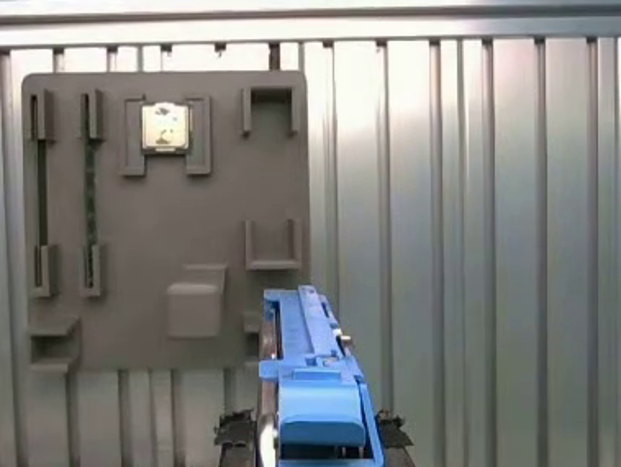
[request] how far between the surface at [382, 336] and the surface at [94, 453]
Answer in cm. Digits only.
[reply] 23.4
[request] Check whether the distance from the camera to the surface at [94, 453] exceeds 37 centimetres.
[reply] Yep
[request] Compute the depth difference, the surface at [507, 466] minus the surface at [30, 362]. Answer in cm. Digits only.
[reply] 8.3
[request] If I'm looking through this camera, how far away is the surface at [192, 92] in cm? Digits only.
[reply] 45.6
